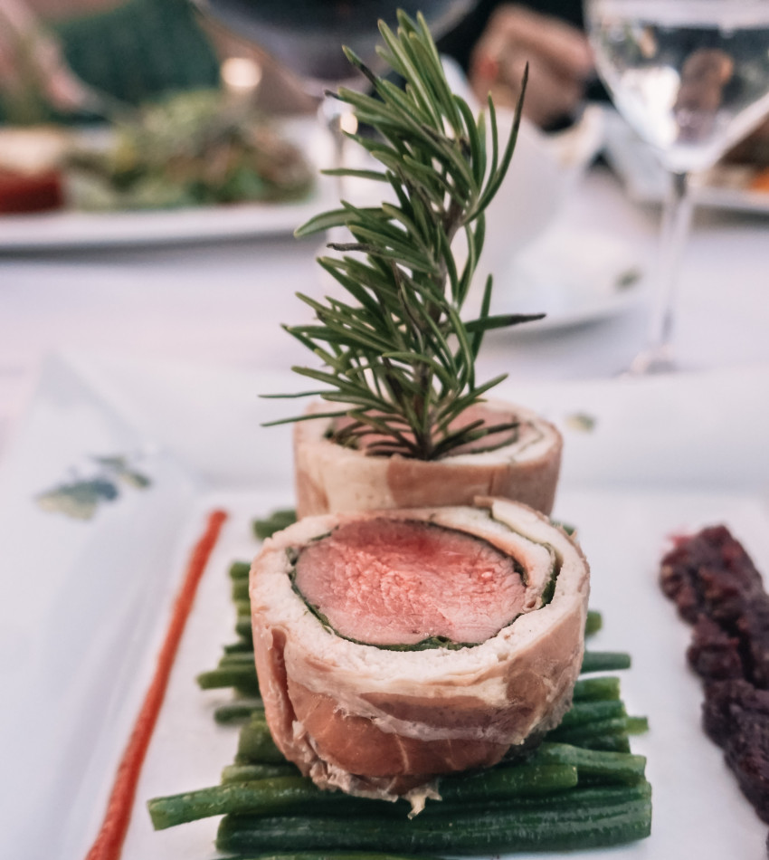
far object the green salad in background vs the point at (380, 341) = The green salad in background.
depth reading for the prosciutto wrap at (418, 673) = 25.3cm.
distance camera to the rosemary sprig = 27.4cm.
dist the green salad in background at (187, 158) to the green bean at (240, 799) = 43.7cm.
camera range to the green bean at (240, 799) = 25.8cm.
